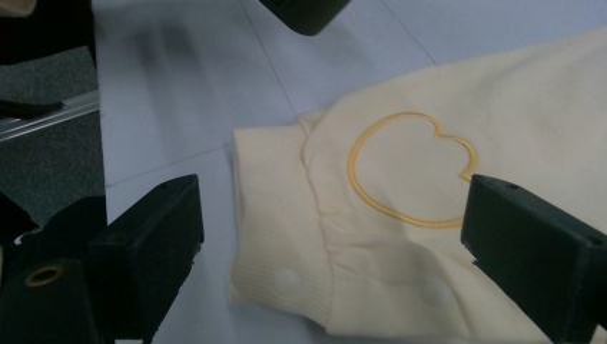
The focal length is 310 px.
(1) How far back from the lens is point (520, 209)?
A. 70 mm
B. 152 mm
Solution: A
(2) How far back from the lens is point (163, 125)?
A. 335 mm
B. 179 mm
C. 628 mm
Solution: B
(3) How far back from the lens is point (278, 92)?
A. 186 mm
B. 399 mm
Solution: A
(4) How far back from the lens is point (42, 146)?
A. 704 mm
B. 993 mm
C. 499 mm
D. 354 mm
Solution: B
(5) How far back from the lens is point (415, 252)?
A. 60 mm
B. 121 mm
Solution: B
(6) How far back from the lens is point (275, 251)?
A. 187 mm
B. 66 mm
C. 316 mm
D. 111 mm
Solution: D
